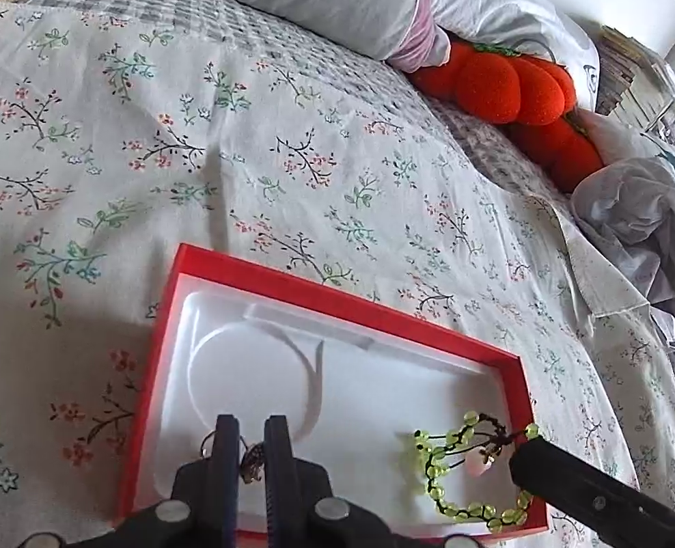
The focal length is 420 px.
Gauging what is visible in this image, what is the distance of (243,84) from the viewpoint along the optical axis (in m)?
0.313

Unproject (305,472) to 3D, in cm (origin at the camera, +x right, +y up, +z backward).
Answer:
(-0.6, -4.5, -8.8)

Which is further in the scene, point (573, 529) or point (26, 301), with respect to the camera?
point (573, 529)

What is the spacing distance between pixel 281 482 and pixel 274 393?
6.8 cm

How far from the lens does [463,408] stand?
7.39 inches

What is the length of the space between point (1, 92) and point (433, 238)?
0.378 m

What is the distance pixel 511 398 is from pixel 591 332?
13.20 inches

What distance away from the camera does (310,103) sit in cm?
34.6

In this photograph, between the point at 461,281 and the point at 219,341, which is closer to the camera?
the point at 219,341

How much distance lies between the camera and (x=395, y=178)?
1.233 ft

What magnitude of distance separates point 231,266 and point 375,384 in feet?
0.252

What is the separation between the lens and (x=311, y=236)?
277mm

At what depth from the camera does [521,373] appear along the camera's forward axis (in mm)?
201

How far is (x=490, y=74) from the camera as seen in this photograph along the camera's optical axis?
0.657 meters

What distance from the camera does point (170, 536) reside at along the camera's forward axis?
0.195ft

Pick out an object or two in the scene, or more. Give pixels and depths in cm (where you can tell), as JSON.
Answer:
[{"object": "floral bedspread", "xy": [7, 182], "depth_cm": 18.4}, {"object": "white moulded insert", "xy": [404, 387], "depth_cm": 17.8}, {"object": "small brownish trinket", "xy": [252, 464]}]

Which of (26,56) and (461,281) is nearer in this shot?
(26,56)

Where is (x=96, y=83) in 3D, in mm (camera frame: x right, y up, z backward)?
(-166, 147, -250)
